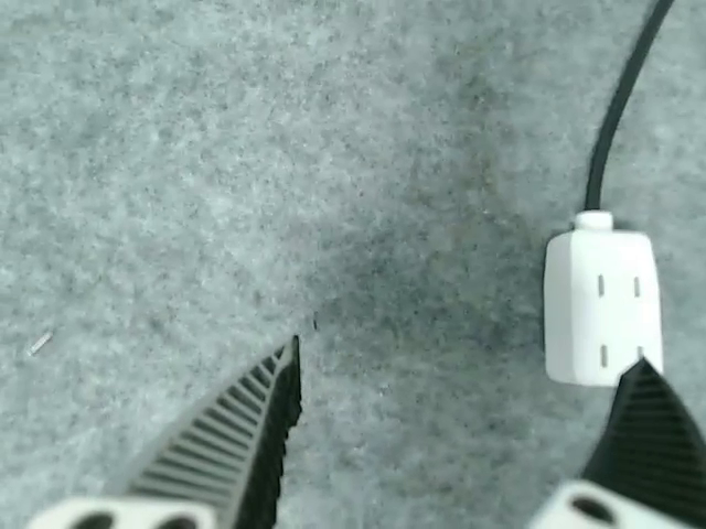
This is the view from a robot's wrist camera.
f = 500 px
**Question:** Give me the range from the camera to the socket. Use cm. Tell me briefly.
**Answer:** 15.4cm or so.

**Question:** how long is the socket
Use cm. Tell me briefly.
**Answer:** Somewhere around 5.8cm.

